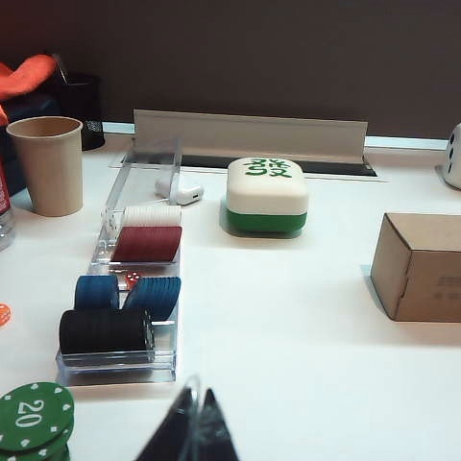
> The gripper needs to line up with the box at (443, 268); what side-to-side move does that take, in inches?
6.4 in right.
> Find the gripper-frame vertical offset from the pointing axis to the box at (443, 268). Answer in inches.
4.2 in down.
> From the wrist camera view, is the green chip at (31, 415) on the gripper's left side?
Yes.
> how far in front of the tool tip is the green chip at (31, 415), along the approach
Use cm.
7.0 cm.
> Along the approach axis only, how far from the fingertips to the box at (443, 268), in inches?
8.4 in.
